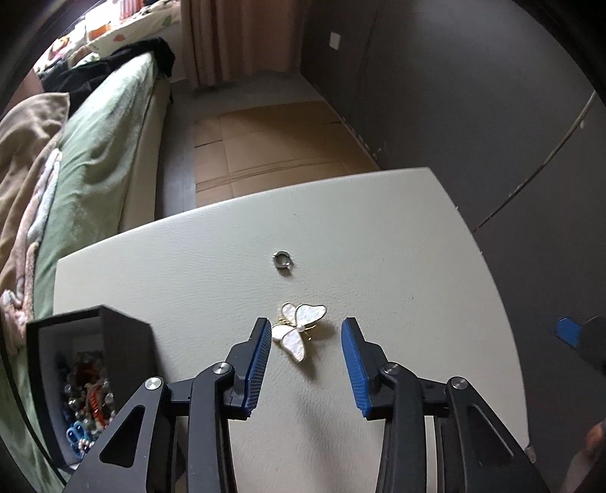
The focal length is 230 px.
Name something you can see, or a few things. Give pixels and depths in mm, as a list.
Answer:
- pale tabletop (398, 243): 183 mm

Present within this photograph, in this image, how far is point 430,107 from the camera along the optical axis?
47.9 centimetres

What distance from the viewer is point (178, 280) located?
0.510ft

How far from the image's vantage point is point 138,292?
0.483 feet

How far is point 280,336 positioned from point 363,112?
0.947 m

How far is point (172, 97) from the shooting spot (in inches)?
36.66

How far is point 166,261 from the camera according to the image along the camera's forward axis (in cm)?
15.9

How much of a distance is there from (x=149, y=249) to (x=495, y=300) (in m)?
0.316

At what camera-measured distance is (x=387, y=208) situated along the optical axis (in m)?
0.196

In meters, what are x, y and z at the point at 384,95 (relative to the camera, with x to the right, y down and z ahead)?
(0.278, -0.585, 0.621)

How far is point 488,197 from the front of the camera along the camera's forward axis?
0.422m

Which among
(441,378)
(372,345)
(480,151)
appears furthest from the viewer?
(480,151)

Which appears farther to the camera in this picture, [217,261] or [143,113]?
[143,113]

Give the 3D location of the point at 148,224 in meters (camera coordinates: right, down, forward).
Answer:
(-0.138, -0.034, 0.170)

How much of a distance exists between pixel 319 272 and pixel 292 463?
0.140 meters

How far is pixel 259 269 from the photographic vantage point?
165 millimetres

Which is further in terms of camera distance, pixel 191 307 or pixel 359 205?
pixel 359 205

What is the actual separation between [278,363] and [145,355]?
0.090 m
